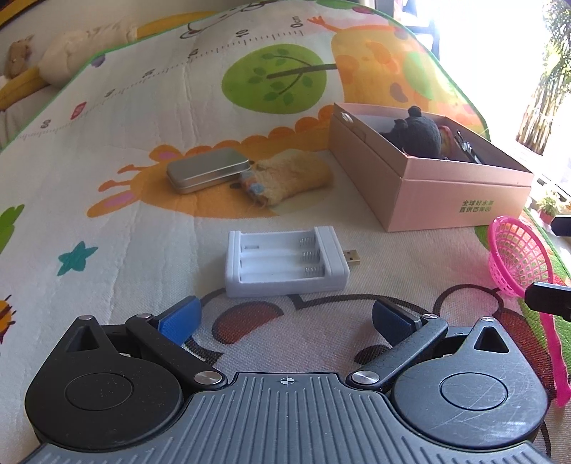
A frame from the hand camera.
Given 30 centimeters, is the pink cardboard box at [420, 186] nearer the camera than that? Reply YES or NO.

YES.

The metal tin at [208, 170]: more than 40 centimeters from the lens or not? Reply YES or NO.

NO.

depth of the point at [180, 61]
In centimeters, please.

39.2 centimeters or so.

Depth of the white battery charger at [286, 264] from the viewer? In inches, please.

Its depth is about 6.9 inches.

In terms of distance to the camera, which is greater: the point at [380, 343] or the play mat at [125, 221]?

The play mat at [125, 221] is more distant.

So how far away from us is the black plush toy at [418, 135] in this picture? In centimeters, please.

Its depth is about 27.3 centimeters.

